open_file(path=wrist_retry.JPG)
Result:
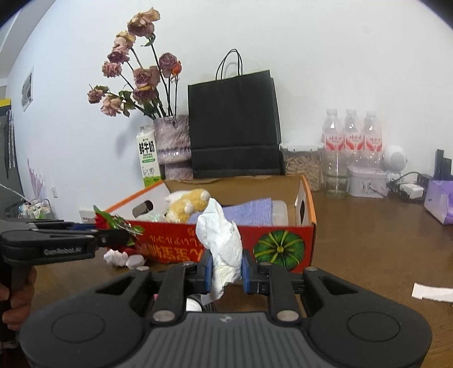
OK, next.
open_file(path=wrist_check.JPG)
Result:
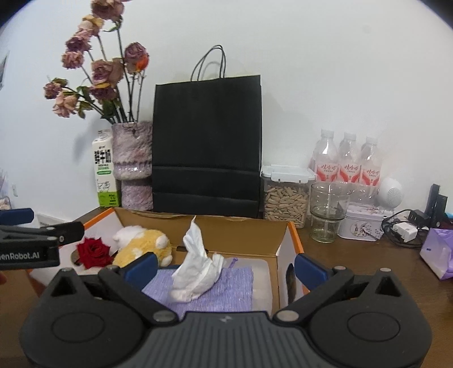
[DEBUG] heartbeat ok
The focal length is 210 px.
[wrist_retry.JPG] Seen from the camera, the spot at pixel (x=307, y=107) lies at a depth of 0.55 metres.
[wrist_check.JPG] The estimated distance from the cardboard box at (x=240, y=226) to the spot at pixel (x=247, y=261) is 0.08 metres.
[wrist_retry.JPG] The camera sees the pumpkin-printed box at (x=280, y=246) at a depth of 0.23 metres.
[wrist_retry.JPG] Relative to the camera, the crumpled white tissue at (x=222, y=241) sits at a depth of 0.13 metres.
